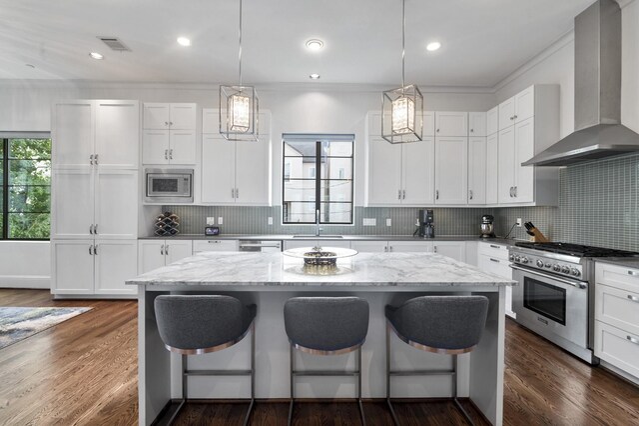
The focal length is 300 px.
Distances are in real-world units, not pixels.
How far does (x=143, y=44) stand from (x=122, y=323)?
10.4 feet

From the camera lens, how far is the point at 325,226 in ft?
15.2

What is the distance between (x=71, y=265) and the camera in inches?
157

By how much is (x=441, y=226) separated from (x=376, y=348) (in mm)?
3100

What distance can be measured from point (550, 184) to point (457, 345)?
2.85 m

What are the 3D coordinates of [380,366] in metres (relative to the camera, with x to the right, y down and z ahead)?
(0.41, 1.02, 1.98)

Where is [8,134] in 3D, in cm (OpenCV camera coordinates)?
(-480, -121, 458)

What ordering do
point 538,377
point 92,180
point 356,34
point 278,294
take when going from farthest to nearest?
point 92,180
point 356,34
point 538,377
point 278,294

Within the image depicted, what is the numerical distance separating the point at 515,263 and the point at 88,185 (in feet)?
17.7

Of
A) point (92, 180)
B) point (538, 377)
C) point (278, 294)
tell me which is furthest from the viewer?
point (92, 180)

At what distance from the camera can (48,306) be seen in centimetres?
383

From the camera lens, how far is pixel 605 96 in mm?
2676

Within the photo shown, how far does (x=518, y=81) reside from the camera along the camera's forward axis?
4020mm

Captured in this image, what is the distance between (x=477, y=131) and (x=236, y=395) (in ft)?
14.0

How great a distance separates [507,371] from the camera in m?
2.40

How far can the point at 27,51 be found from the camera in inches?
142

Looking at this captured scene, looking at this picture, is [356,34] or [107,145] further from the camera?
[107,145]

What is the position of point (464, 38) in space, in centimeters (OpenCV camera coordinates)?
(158, -190, 323)

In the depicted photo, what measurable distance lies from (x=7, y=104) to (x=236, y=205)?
12.7 ft

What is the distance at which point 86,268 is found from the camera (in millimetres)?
3980

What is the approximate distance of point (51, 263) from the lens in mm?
3963

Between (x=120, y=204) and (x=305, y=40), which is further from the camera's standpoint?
(x=120, y=204)
